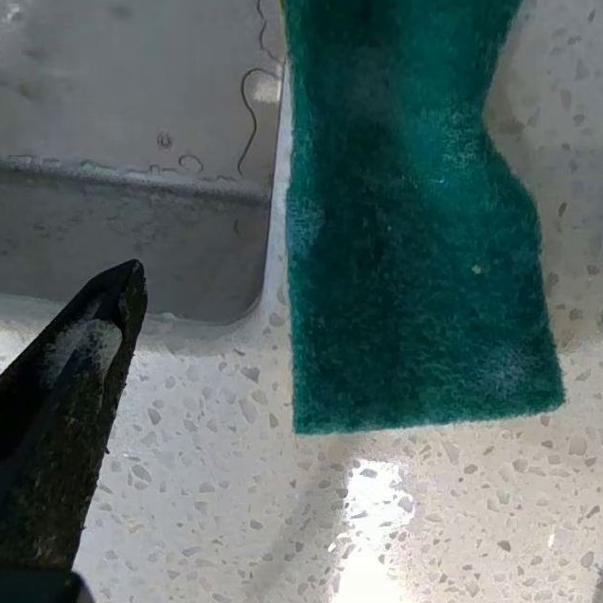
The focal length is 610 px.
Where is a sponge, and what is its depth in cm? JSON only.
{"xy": [413, 258], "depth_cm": 13.0}
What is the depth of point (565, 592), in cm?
15.7
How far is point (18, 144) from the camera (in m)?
0.344
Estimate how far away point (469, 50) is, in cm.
12.4
